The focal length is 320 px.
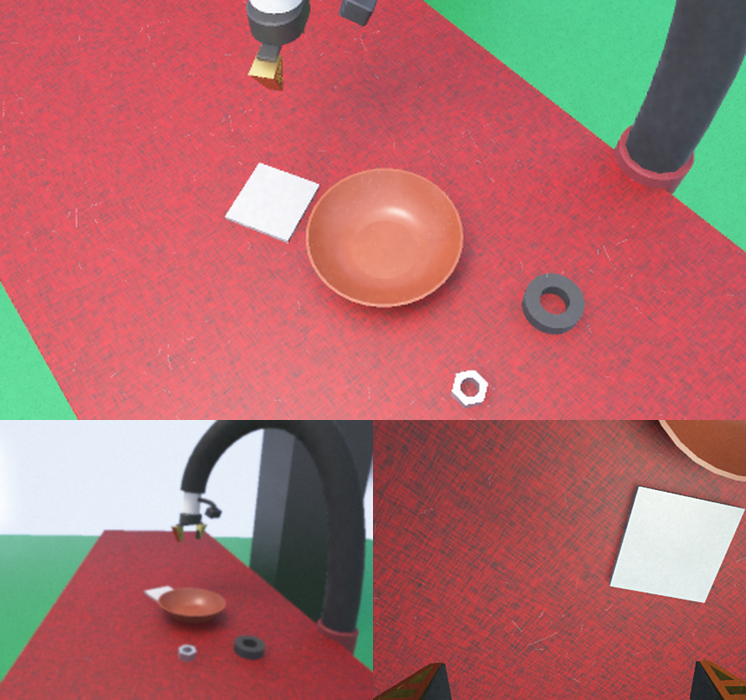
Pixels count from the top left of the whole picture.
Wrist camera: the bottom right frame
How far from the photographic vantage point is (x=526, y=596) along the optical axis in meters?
0.281

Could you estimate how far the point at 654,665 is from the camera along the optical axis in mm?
311

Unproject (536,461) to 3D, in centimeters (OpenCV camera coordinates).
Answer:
(-1.7, -7.2, 23.5)

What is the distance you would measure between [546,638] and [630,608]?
0.268 feet

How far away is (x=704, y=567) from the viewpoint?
0.853 ft

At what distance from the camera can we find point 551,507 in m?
0.248

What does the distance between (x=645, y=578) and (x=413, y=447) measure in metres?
0.203

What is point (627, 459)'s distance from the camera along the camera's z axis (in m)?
0.233

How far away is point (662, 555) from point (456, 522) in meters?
0.166

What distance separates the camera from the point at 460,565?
269 mm

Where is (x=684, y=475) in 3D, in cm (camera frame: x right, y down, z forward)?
(9.4, -6.4, 23.7)

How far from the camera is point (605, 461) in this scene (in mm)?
234

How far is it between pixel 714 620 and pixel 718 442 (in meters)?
0.161

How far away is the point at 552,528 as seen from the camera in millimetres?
255

